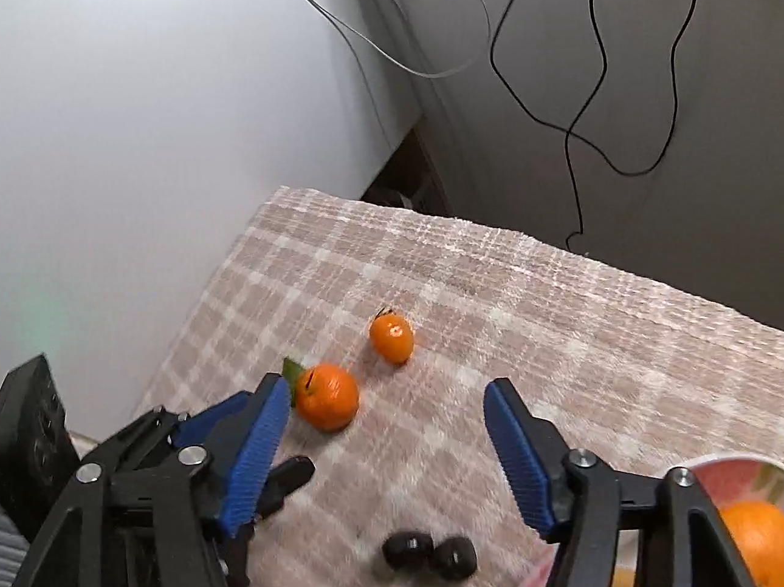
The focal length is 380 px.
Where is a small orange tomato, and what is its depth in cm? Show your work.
Pixel: (392, 337)
Endpoints: (374, 318), (410, 354)
Span in the image = sqrt((410 - 374)**2 + (354 - 318)**2) = 51 px
Real span ~ 3.0 cm
Depth = focal length * real span / span in the image = 380 * 3.0 / 51 = 22.4 cm
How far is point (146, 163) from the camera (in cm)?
27.1
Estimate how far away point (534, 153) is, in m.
0.47
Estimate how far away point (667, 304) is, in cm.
17.0
